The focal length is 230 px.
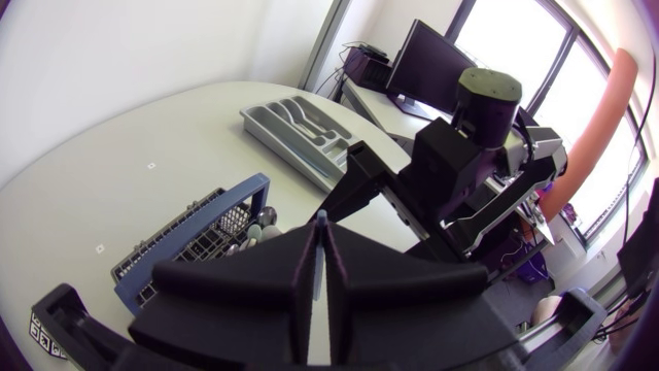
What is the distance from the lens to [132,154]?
0.432m

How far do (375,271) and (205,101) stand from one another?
2.604 feet

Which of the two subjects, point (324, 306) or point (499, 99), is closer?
point (499, 99)

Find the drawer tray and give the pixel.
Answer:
(299, 130)

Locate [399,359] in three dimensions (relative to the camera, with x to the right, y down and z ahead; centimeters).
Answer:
(1.3, 3.1, 2.7)

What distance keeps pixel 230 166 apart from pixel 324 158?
0.249 metres

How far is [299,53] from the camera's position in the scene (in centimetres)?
121.3

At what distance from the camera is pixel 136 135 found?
474mm

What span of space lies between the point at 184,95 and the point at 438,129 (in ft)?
2.593

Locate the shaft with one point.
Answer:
(321, 218)

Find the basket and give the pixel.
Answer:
(176,247)

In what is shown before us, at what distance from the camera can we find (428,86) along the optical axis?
50.06 inches

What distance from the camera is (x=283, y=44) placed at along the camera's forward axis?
104.8 centimetres

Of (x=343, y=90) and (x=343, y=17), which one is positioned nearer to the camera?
(x=343, y=17)

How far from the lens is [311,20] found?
3.561 feet

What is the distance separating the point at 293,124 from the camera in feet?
2.391

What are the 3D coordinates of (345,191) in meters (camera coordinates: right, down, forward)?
(0.021, 0.019, 0.191)

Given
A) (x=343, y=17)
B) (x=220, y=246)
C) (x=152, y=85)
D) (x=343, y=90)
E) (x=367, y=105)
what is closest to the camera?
(x=220, y=246)

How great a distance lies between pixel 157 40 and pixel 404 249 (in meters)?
0.905

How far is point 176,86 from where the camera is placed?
668 millimetres
